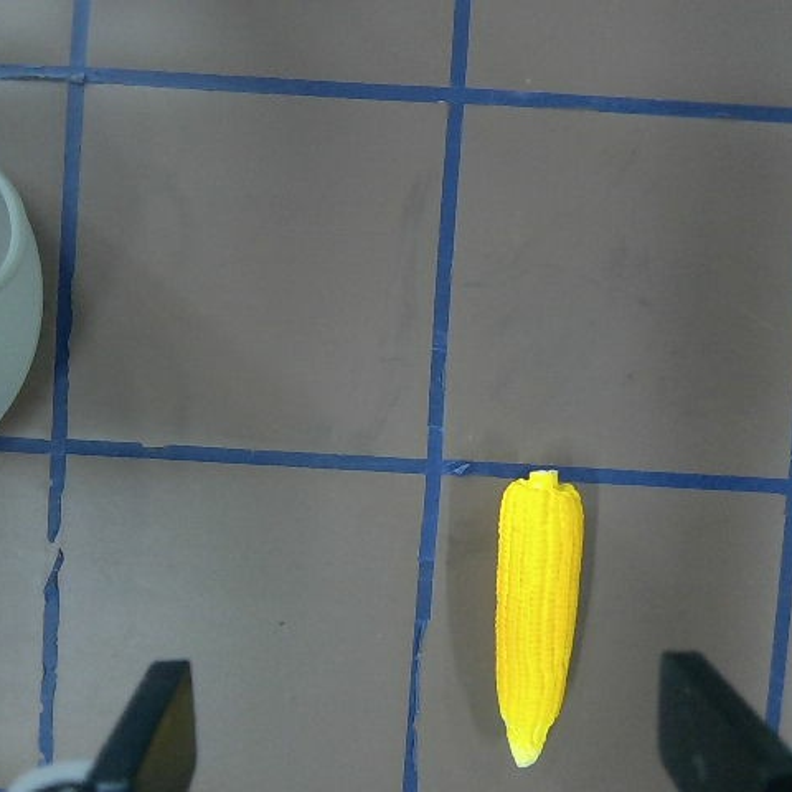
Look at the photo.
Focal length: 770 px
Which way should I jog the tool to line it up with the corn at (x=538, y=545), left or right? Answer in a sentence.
I'm going with right.
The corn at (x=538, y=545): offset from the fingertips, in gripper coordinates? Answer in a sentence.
It's 8.8 cm right, 5.9 cm down and 29.0 cm forward.
